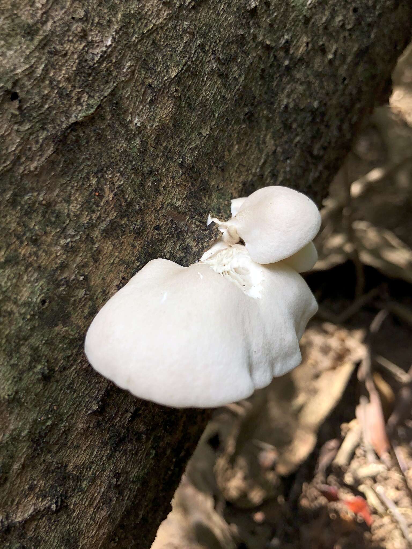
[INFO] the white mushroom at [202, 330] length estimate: 90 mm
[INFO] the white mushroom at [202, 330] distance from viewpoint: 168 mm
